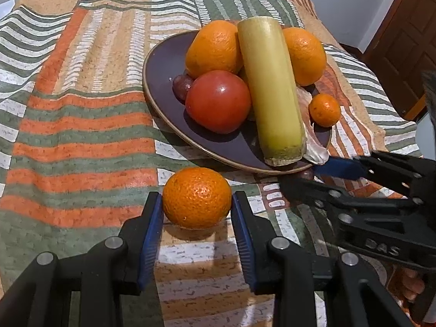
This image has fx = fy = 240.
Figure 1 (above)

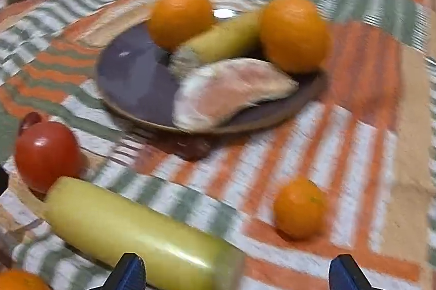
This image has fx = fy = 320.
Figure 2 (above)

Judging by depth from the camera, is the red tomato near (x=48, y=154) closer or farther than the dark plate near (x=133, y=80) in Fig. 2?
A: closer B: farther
A
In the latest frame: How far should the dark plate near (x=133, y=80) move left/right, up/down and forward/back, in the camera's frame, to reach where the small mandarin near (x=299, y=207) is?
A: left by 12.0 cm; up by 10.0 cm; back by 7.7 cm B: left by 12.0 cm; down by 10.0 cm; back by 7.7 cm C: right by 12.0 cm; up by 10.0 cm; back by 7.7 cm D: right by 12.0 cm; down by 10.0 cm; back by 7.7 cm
D
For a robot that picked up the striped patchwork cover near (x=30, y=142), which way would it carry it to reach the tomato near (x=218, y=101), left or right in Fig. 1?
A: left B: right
B
